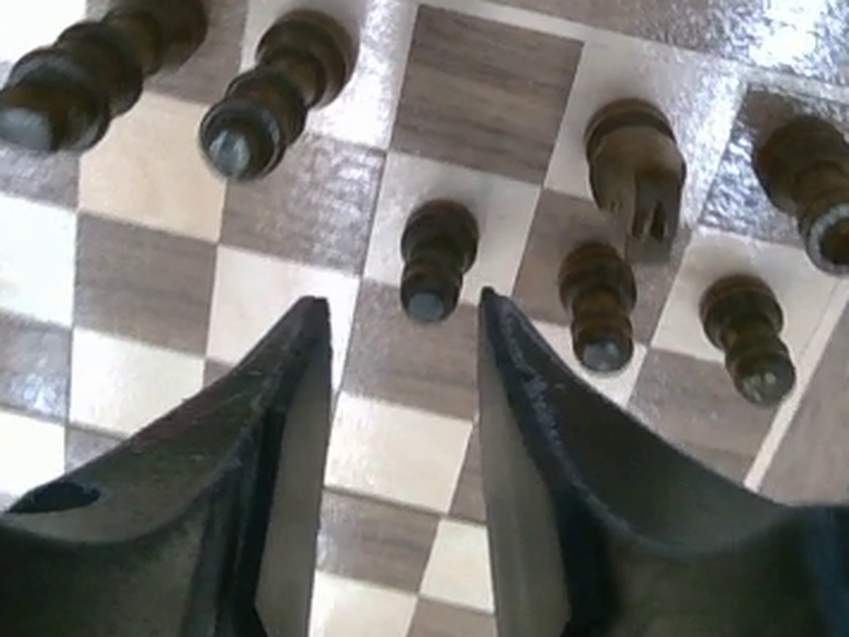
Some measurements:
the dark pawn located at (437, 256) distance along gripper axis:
2.0cm
